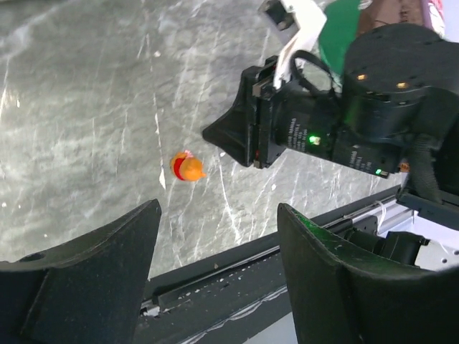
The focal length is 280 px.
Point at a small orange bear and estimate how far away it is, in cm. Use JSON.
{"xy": [185, 166], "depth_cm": 30.5}
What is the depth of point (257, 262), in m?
0.43
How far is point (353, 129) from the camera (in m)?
0.20
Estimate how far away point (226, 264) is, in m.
0.40
